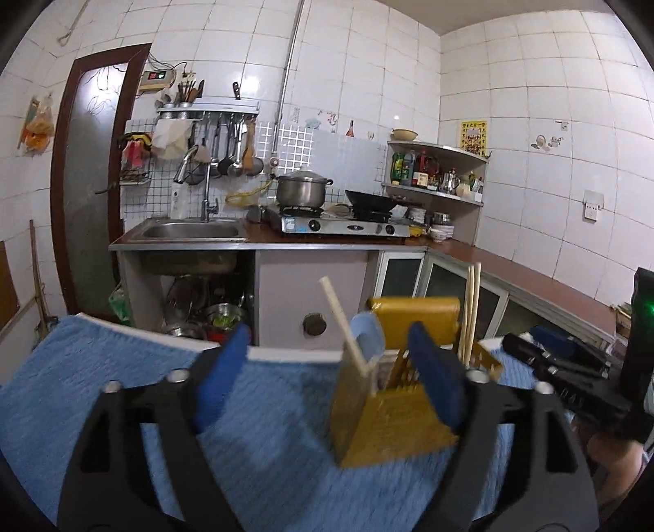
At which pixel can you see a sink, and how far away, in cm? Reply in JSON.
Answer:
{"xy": [192, 231], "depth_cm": 102.3}

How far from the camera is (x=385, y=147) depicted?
65.32 inches

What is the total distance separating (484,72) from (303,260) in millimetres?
1954

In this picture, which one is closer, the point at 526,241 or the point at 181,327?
the point at 181,327

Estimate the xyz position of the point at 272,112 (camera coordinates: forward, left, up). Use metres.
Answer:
(1.281, 0.316, 0.876)

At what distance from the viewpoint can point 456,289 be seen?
113.8 centimetres

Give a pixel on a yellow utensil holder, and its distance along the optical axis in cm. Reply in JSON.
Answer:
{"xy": [393, 413], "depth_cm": 16.6}

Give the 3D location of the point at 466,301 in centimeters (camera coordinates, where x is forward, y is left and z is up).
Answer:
(24.3, -15.3, -4.4)

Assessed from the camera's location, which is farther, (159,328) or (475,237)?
(475,237)

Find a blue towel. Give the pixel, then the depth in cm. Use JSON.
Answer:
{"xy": [266, 442], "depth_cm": 21.4}

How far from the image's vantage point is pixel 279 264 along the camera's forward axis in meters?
1.034

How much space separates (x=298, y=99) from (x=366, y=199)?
76.7 centimetres

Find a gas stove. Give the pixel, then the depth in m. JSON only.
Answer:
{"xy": [343, 223], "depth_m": 1.140}

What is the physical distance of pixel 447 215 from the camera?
1.677 meters

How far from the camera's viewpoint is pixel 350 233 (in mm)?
1151

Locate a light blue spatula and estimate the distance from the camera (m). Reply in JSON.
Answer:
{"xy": [368, 336], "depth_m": 0.214}

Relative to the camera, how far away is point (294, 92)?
128.6cm

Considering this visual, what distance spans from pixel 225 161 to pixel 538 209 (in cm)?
181.9

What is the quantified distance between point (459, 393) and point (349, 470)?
212 millimetres

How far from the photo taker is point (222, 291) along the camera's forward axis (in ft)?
4.514

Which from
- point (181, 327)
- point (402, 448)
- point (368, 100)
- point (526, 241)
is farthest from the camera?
point (368, 100)

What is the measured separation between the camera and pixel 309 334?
1249 millimetres

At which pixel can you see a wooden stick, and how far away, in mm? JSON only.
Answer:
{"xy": [346, 327], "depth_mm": 192}
